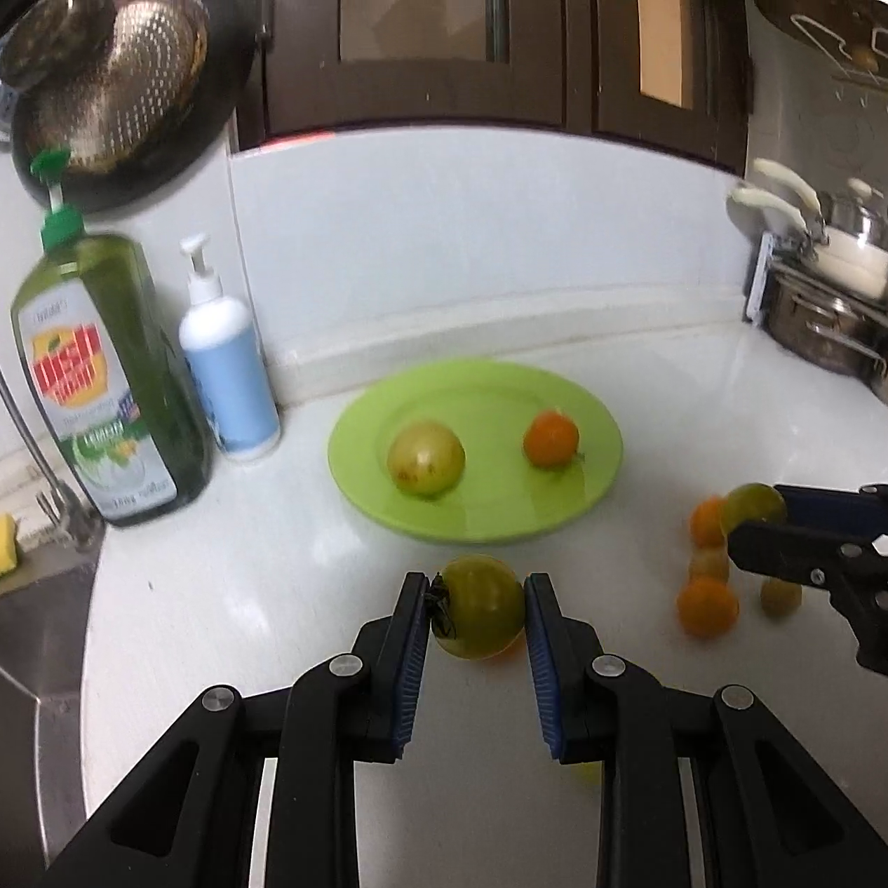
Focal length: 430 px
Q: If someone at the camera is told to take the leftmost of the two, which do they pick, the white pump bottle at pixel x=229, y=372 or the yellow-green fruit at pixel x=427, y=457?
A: The white pump bottle
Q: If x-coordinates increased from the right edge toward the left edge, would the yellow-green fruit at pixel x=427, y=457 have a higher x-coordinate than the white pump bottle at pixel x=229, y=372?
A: No
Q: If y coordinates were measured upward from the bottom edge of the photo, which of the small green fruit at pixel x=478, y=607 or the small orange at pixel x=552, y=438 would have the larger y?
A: The small orange
